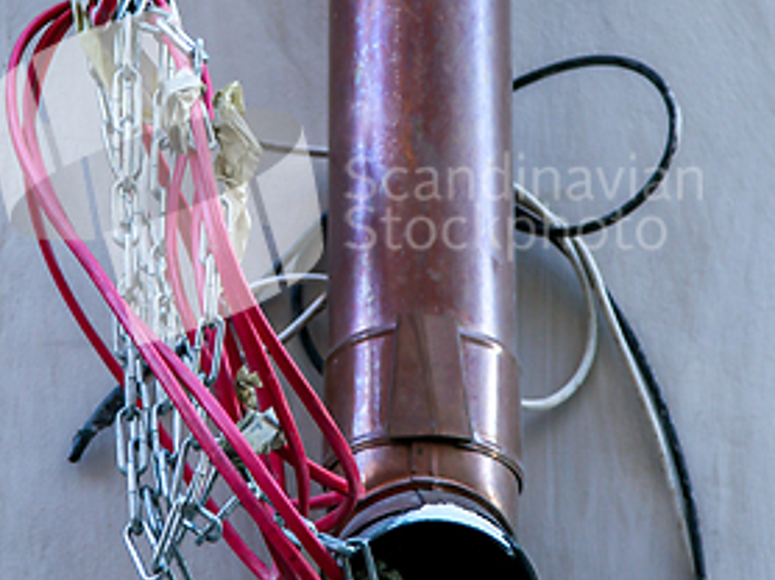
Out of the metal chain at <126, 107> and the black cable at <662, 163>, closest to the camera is the metal chain.
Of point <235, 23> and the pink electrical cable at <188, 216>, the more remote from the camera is point <235, 23>.
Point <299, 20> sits 1178 mm from the camera.
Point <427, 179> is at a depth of 1033 mm.
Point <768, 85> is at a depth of 1192 mm.
